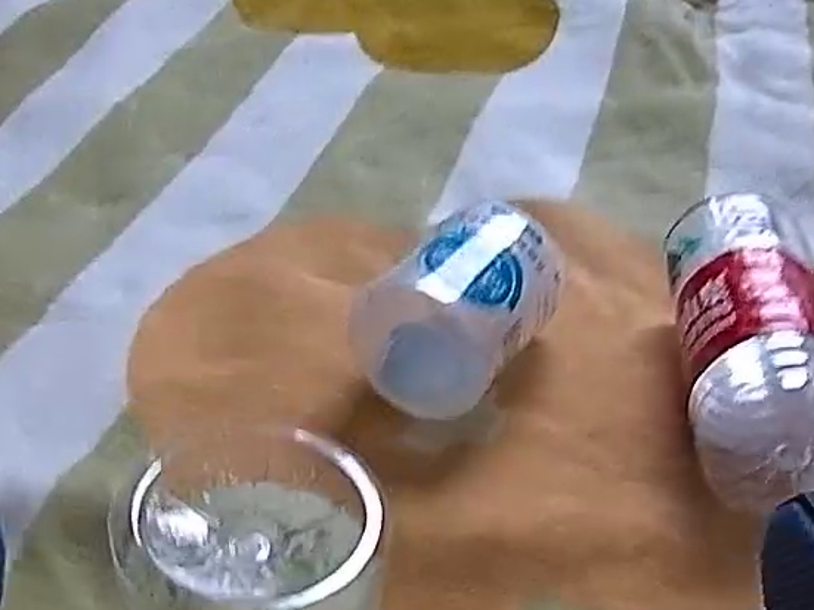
State whether the blue-labelled lies to the right or left of the red-labelled as seen in the image. Answer: left
Is the blue-labelled thinner than 3 cm across? Answer: no
